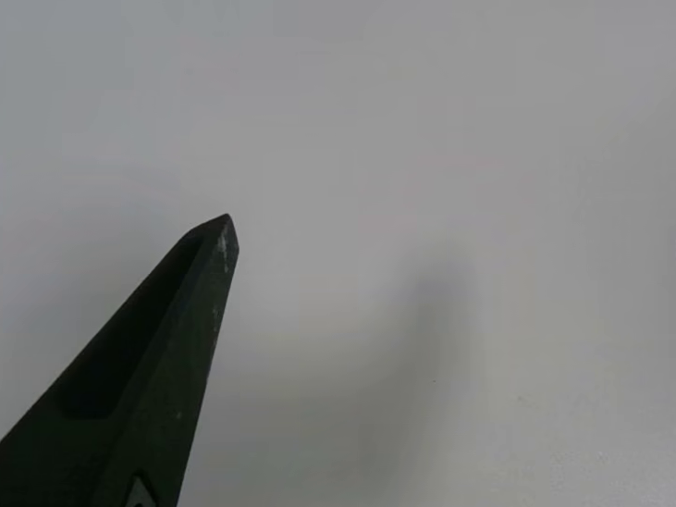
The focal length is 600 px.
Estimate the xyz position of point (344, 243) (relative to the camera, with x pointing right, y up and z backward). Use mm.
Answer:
(3, 4, -238)

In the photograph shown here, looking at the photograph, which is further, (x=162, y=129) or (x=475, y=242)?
(x=162, y=129)

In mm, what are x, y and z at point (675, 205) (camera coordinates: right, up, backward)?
(130, 18, -214)

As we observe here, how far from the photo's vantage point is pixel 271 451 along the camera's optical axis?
0.220 metres

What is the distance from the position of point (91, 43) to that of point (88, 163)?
62 mm

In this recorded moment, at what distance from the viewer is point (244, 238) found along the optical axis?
24.8 cm

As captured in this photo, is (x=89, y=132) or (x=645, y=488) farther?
(x=89, y=132)

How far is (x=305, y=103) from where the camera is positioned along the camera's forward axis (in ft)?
0.853

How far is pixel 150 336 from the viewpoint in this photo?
0.299 ft

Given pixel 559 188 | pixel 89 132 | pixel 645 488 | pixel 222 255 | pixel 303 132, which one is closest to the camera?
pixel 222 255

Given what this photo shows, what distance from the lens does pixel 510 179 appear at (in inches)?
9.10

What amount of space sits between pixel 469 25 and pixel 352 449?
182 mm

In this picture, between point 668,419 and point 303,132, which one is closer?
point 668,419

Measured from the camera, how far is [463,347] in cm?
21.6

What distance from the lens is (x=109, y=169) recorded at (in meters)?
0.270

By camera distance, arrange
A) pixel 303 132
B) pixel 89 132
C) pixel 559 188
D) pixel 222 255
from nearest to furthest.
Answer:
pixel 222 255 < pixel 559 188 < pixel 303 132 < pixel 89 132

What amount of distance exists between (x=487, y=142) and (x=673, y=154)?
7.3 cm

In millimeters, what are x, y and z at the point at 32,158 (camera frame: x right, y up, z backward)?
(-132, 42, -279)

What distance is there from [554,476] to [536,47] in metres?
0.172

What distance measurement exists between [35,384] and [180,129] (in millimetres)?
118

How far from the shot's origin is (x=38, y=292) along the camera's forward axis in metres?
0.259

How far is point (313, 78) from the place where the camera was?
10.36 inches
